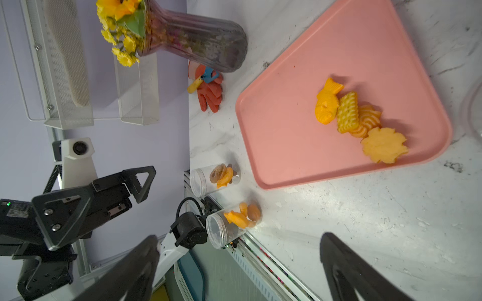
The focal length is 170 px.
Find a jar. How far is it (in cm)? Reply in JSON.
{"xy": [226, 224], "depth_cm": 36.4}
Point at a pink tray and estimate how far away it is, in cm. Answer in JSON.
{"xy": [355, 47], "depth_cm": 22.9}
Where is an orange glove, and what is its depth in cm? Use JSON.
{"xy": [209, 91], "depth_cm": 50.8}
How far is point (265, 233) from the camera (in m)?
0.415
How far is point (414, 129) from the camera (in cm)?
19.5
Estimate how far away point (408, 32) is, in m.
0.192
